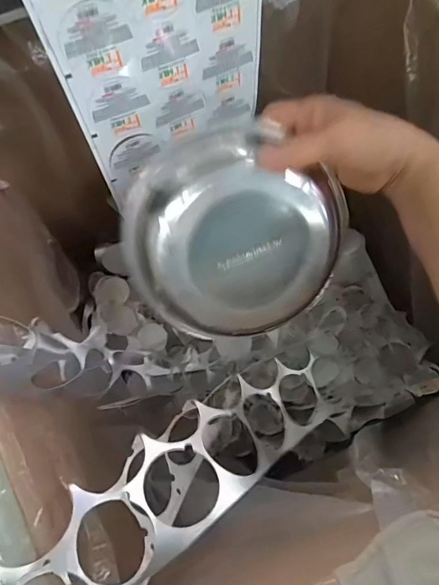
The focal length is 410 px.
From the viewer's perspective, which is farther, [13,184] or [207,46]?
[13,184]

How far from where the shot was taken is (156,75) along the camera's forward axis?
1.113 feet

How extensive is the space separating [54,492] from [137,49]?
1.104 ft

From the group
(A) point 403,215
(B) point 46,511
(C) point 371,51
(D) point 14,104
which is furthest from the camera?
(C) point 371,51

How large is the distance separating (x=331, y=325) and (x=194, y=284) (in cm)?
33.6

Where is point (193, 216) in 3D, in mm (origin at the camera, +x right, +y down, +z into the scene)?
(-20, -61, 329)

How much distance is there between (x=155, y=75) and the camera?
13.33 inches

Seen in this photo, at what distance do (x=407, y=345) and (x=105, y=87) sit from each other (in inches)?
23.31

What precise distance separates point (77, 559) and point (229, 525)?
122mm

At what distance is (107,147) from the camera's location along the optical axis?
14.90 inches

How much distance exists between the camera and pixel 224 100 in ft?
1.298

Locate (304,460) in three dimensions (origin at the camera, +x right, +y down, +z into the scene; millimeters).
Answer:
(136, 269, 658)

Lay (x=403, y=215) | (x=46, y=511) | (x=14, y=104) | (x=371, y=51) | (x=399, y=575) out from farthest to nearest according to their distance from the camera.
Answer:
(x=371, y=51)
(x=14, y=104)
(x=403, y=215)
(x=46, y=511)
(x=399, y=575)

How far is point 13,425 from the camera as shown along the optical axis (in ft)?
0.958

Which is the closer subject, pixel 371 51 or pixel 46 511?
pixel 46 511

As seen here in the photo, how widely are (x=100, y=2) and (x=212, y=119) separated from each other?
158mm

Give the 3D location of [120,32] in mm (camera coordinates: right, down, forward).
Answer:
(-72, -189, 300)

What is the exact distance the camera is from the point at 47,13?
0.272 meters

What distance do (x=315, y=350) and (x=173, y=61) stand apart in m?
0.523

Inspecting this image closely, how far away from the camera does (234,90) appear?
0.390 metres

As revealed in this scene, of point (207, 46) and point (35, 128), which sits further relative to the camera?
point (35, 128)

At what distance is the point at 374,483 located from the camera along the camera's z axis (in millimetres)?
321

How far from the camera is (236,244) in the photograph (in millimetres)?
342
